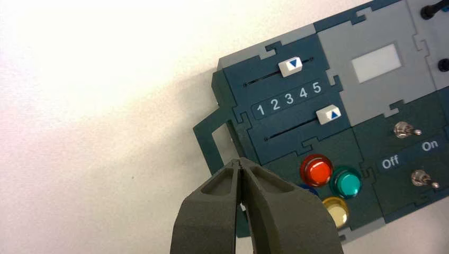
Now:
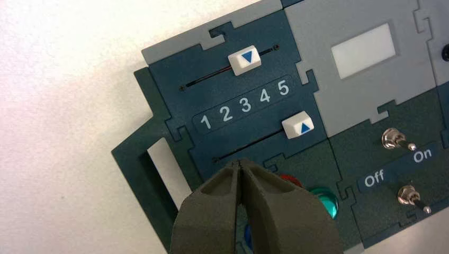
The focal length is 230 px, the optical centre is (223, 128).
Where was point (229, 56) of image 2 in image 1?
[279, 63]
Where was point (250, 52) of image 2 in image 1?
[295, 60]
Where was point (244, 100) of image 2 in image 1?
[288, 95]
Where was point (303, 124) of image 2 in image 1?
[333, 112]
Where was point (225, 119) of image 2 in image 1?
[274, 108]
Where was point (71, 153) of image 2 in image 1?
[143, 141]
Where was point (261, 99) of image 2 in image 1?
[301, 95]
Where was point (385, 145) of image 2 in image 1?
[398, 134]
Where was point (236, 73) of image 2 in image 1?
[284, 75]
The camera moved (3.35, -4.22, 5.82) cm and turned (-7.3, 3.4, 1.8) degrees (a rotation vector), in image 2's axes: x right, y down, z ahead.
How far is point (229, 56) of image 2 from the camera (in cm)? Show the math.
Match in image 1: (279, 63)
Lens distortion: small
Corrected for the turn = (279, 63) rotated by (7.3, -3.4, -1.8) degrees = (264, 29)
Parallax in x = 264 - 229 = 35 px
Pixels from centre = 264 - 223 = 41 px
Depth = (focal length * move right - pixels from centre * move ahead) / parallax = (230 * 3.35 - 41 * 5.82) / 35 = (770.5 - 238.62) / 35 = 531.88 / 35 = 15.2 cm
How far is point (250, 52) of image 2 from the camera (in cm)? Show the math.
Match in image 1: (295, 60)
Lens distortion: small
Corrected for the turn = (295, 60) rotated by (7.3, -3.4, -1.8) degrees = (281, 26)
Parallax in x = 281 - 250 = 31 px
Pixels from centre = 281 - 223 = 58 px
Depth = (focal length * move right - pixels from centre * move ahead) / parallax = (230 * 3.35 - 58 * 5.82) / 31 = (770.5 - 337.56) / 31 = 432.94 / 31 = 14.0 cm
